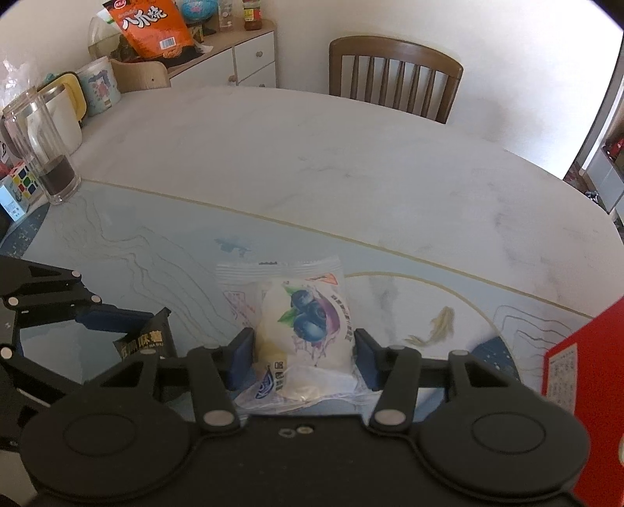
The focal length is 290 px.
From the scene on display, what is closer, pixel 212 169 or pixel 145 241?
pixel 145 241

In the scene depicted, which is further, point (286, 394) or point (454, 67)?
point (454, 67)

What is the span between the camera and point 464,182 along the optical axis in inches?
12.60

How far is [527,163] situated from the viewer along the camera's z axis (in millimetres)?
365

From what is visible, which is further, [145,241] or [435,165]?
[435,165]

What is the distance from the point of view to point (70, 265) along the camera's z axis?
0.815ft

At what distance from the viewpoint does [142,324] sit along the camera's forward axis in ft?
0.582

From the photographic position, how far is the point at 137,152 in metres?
0.363

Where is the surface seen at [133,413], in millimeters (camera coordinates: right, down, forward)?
(-38, 33, 51)

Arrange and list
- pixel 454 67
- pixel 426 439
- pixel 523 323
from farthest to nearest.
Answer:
pixel 454 67 > pixel 523 323 > pixel 426 439

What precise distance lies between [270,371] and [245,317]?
0.111 ft

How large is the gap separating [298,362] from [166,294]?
0.162 m

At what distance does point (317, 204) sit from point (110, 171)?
1.027 feet

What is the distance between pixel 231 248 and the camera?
26.0 cm

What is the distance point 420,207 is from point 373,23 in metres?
0.902

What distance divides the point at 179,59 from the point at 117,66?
17.1 cm

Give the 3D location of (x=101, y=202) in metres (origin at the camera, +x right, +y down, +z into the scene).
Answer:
(-0.264, -0.083, 0.303)

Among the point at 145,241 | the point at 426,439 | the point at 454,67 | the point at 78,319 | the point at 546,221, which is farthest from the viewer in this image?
the point at 454,67

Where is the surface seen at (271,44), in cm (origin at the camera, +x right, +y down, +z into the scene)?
(-12.5, -83.8, 85.7)

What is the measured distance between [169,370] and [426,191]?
31.4 centimetres

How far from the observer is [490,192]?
31.2cm

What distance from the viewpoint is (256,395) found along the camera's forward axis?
119 millimetres

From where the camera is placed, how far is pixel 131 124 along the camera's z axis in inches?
16.69
